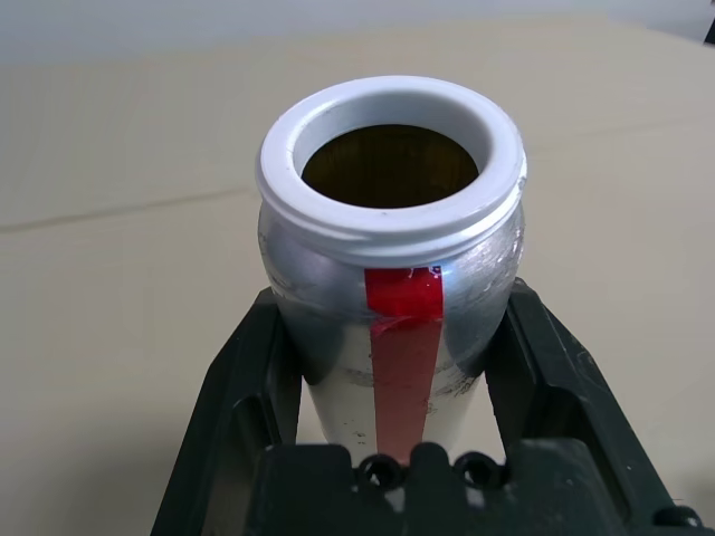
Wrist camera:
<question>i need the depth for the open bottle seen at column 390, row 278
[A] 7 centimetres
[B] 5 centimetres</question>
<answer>[A]</answer>
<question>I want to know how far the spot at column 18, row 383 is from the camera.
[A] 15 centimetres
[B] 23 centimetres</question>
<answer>[B]</answer>
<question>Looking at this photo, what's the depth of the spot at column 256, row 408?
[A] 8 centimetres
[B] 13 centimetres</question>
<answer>[A]</answer>
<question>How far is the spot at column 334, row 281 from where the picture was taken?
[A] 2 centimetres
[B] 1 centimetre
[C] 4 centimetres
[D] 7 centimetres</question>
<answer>[D]</answer>
